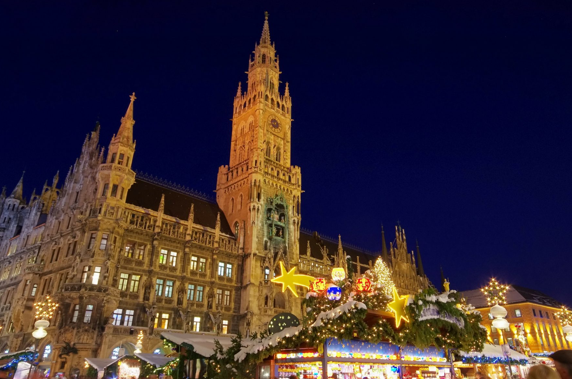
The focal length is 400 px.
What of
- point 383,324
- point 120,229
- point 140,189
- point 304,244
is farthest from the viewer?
point 304,244

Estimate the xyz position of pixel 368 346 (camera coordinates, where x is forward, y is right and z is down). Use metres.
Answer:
(17.85, 3.73, 7.05)

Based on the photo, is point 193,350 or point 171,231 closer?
point 193,350

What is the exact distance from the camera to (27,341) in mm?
39693

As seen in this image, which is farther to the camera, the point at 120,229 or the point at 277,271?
the point at 277,271

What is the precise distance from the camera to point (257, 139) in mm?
55686

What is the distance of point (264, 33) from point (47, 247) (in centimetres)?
4757

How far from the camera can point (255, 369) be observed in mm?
18623

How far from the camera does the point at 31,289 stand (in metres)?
43.2

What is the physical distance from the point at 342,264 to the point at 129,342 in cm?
3128

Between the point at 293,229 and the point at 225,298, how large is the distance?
533 inches

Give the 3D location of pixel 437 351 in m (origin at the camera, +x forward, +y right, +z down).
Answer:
(20.67, 7.89, 8.43)

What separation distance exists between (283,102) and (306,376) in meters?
51.6

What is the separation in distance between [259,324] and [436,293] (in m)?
30.0

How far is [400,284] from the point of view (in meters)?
69.7

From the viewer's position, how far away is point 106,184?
41.8m

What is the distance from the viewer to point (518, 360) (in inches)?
862

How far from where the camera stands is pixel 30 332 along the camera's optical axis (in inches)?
1579

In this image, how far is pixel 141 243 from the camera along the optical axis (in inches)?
1641

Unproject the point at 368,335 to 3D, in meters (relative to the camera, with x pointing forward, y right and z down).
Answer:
(17.14, 3.56, 6.27)

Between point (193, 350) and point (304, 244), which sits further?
point (304, 244)

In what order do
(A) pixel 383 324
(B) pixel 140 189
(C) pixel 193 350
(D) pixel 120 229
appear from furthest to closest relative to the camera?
1. (B) pixel 140 189
2. (D) pixel 120 229
3. (C) pixel 193 350
4. (A) pixel 383 324

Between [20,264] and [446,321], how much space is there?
169 feet
